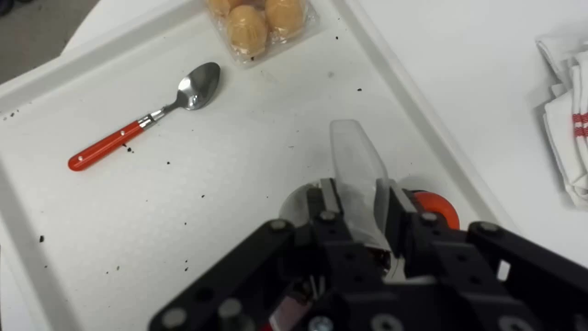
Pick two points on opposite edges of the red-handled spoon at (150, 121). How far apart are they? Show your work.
Real size ≈ 18.3 cm
Endpoints: (83, 170), (220, 72)
Size in the image = √((220 - 83)² + (170 - 72)²) = 168 px
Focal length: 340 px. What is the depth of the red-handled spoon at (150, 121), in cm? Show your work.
Depth = focal length · real size / size in the image = 340 · 18.3 / 168 = 37.0 cm
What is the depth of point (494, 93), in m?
0.405
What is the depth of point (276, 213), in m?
0.363
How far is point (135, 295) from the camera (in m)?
0.348
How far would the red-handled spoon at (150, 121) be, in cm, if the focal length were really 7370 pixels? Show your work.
Depth = focal length · real size / size in the image = 7370 · 18.3 / 168 = 802.8 cm
